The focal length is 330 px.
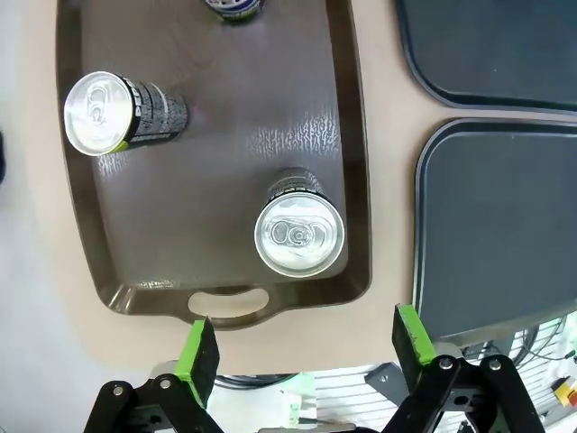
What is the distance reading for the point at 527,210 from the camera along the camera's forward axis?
0.304 m

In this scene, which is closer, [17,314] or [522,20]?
[522,20]

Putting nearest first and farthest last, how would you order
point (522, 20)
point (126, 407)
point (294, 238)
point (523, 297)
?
1. point (126, 407)
2. point (294, 238)
3. point (522, 20)
4. point (523, 297)

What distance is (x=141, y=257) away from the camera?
32.0 cm

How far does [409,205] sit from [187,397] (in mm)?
269

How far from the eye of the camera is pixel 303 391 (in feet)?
1.799

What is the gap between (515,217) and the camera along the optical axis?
1.007ft

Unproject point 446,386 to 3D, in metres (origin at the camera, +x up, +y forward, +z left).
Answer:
(-0.049, 0.080, -0.046)

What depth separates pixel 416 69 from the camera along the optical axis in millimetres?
266

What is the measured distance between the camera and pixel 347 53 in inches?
10.07

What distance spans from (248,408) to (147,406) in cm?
47.6

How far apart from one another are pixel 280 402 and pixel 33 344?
433 mm

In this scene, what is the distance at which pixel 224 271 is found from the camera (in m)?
0.323

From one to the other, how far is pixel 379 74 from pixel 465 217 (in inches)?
6.67

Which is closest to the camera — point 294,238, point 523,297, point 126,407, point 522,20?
point 126,407

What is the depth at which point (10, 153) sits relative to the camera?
0.947 ft

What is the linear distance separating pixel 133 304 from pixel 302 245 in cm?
23.5

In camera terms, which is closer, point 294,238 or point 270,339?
point 294,238

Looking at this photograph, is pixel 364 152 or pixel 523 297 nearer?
pixel 364 152

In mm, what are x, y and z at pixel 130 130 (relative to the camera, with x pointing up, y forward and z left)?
(53, 172, 93)

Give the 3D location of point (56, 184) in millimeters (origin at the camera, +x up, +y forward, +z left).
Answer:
(41, 300, 259)

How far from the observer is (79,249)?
0.322 m

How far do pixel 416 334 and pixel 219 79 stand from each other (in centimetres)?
25.6
